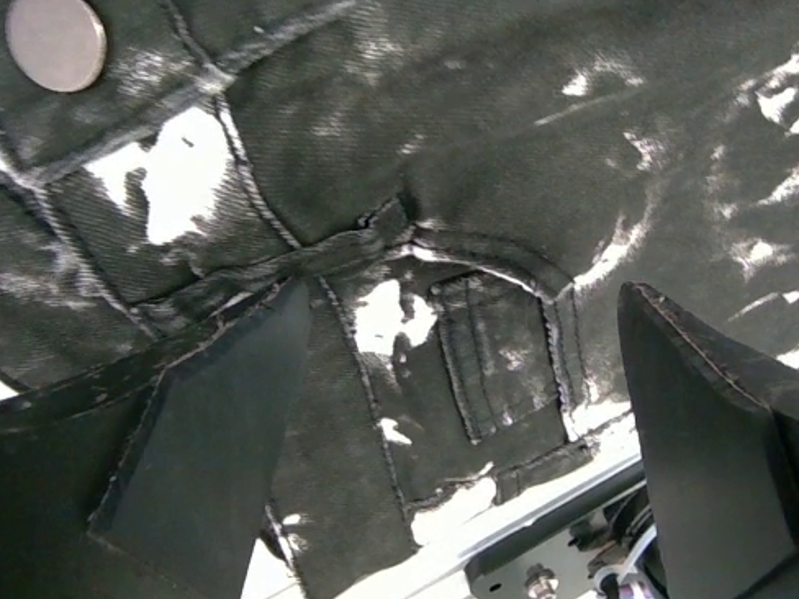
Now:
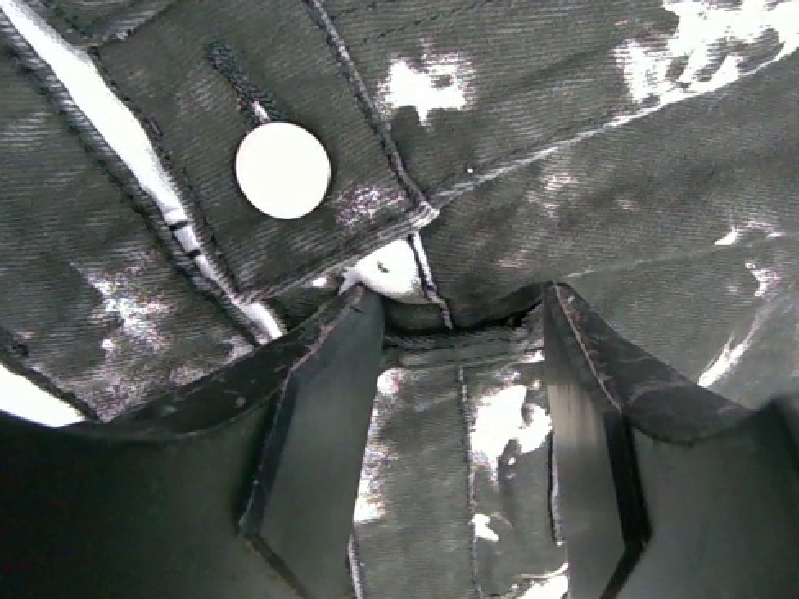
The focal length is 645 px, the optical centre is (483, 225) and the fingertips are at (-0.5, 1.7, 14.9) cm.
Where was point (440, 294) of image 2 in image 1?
[267, 201]
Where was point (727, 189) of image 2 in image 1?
[568, 37]
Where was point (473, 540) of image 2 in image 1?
[384, 445]
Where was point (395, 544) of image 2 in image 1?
[293, 450]
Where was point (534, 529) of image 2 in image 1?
[445, 428]
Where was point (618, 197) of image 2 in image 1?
[446, 60]
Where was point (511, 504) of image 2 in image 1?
[415, 404]
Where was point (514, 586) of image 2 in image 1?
[438, 490]
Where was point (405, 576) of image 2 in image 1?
[312, 482]
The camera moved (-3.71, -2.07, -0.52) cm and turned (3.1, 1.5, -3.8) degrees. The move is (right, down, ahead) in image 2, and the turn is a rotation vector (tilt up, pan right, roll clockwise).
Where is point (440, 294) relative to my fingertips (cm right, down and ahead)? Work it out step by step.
Same point in image 1: (267, 201)
Lens distortion: small
Without the rotation = (267, 201) rotated by (-3.1, -1.5, 3.8) degrees = (249, 221)
Disparity in x = 249 - 440 = -191 px
Pixels from centre = 249 - 483 = -234 px
Depth = (focal length * move right - pixels from centre * move ahead) / disparity = (645 * (-3.71) - (-234) * (-0.52)) / (-191) = (-2392.95 - 121.68) / (-191) = -2514.63 / (-191) = 13.2 cm
Right of the camera = (x - centre x) * depth / focal length = (440 - 483) * 13.2 / 645 = -0.9 cm
Down from the camera = (y - centre y) * depth / focal length = (294 - 225) * 13.2 / 645 = 1.4 cm
Offset = (right, down, depth) - fingertips = (-0.9, 1.4, 13.2) - (-0.5, 1.7, 14.9) = (-0.4, -0.3, -1.7) cm
Between the fingers? maybe
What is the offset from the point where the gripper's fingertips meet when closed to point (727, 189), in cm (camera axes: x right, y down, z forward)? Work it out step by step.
Same point in image 1: (568, 37)
Lens distortion: small
Without the rotation = (568, 37) rotated by (-3.1, -1.5, 3.8) degrees = (561, 80)
Disparity in x = 561 - 727 = -166 px
Pixels from centre = 561 - 483 = 78 px
Depth = (focal length * move right - pixels from centre * move ahead) / disparity = (645 * (-3.71) - 78 * (-0.52)) / (-166) = (-2392.95 - (-40.56)) / (-166) = -2352.39 / (-166) = 14.2 cm
Right of the camera = (x - centre x) * depth / focal length = (727 - 483) * 14.2 / 645 = 5.4 cm
Down from the camera = (y - centre y) * depth / focal length = (189 - 225) * 14.2 / 645 = -0.8 cm
Offset = (right, down, depth) - fingertips = (5.4, -0.8, 14.2) - (-0.5, 1.7, 14.9) = (5.9, -2.5, -0.7) cm
Between the fingers? no
